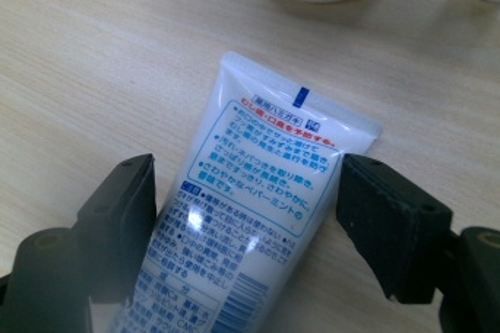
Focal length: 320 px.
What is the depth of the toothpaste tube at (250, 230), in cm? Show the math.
Actual size ≈ 4.6 cm
Endpoints: (172, 191), (301, 255)
Size in the image = √((301 − 172)² + (255 − 191)²) = 144 px
Depth = focal length × actual size ÷ size in the image = 320 × 4.6 ÷ 144 = 10.2 cm
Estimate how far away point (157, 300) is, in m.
0.089
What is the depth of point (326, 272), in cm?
11.5
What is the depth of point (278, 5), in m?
0.128
